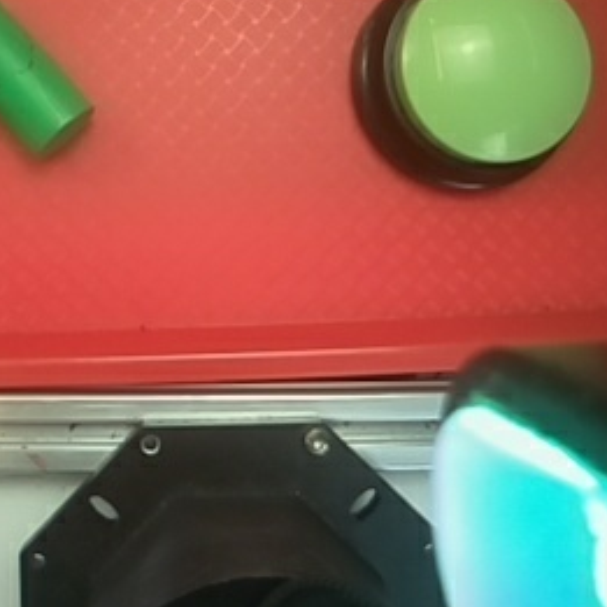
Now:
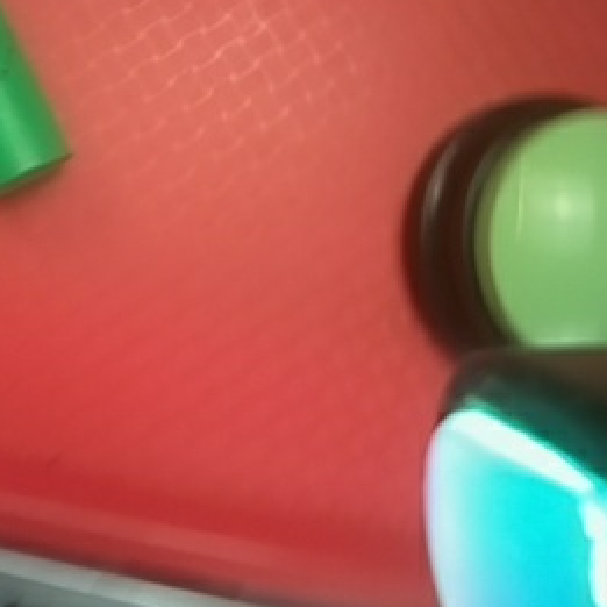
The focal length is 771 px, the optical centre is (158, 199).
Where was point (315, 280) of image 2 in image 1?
[295, 153]
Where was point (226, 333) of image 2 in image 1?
[240, 208]
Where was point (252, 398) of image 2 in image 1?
[271, 250]
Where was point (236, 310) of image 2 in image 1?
[242, 190]
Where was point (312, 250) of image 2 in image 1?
[288, 132]
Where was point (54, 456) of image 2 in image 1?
[140, 325]
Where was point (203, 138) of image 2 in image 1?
[186, 73]
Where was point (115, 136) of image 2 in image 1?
[122, 89]
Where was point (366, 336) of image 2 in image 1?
[344, 184]
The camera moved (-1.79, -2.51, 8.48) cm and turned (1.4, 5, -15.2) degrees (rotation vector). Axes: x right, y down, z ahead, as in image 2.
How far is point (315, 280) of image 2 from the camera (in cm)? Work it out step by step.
Match in image 1: (295, 153)
Lens distortion: small
Without the rotation = (295, 153) rotated by (-1.4, -5, 15.2) degrees = (232, 200)
Shift in x = 232 − 315 = -83 px
Pixels from centre = 232 − 158 = 74 px
Depth = (focal length × move right − pixels from centre × move ahead) ÷ shift = (771 × (-1.79) − 74 × 8.48) ÷ (-83) = (-1380.09 − 627.52) ÷ (-83) = -2007.61 ÷ (-83) = 24.2 cm
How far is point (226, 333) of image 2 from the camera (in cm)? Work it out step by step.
Match in image 1: (240, 208)
Lens distortion: small
Without the rotation = (240, 208) rotated by (-1.4, -5, 15.2) degrees = (166, 239)
Shift in y = 239 − 333 = -94 px
Pixels from centre = 239 − 199 = 40 px
Depth = (focal length × move down − pixels from centre × move ahead) ÷ shift = (771 × (-2.51) − 40 × 8.48) ÷ (-94) = (-1935.21 − 339.2) ÷ (-94) = -2274.41 ÷ (-94) = 24.2 cm
